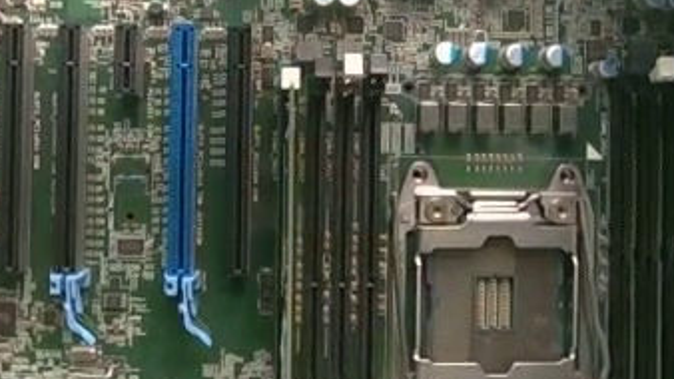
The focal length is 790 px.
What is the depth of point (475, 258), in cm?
29.1
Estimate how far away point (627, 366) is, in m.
0.292
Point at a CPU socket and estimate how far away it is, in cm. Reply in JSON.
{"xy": [497, 336], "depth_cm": 29.1}
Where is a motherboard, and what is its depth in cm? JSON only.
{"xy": [208, 164], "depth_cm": 29.3}
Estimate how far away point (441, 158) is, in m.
0.295
